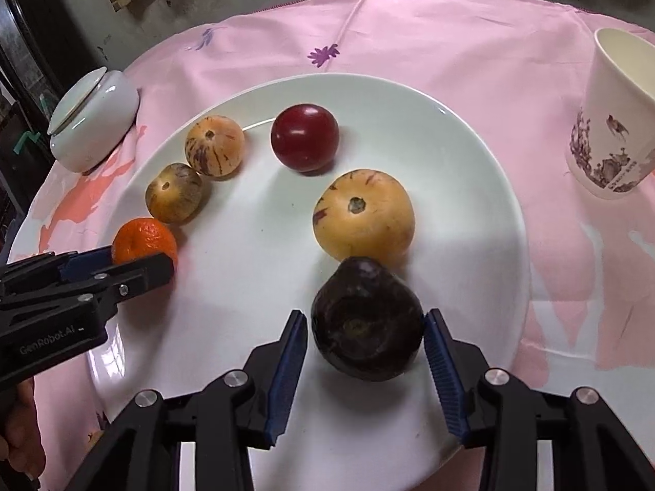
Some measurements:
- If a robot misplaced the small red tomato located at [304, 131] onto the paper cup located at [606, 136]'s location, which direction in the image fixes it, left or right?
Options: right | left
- left
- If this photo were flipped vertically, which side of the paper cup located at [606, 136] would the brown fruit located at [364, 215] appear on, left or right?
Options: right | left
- left
